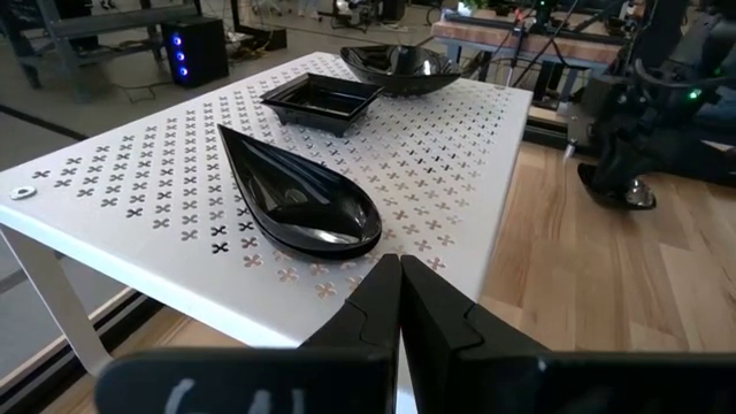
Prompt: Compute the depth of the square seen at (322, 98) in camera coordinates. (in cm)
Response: 26.7 centimetres from the camera.

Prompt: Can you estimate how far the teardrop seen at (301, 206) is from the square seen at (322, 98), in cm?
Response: Looks like 13.1 centimetres.

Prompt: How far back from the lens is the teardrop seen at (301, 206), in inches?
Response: I'd say 6.4 inches.

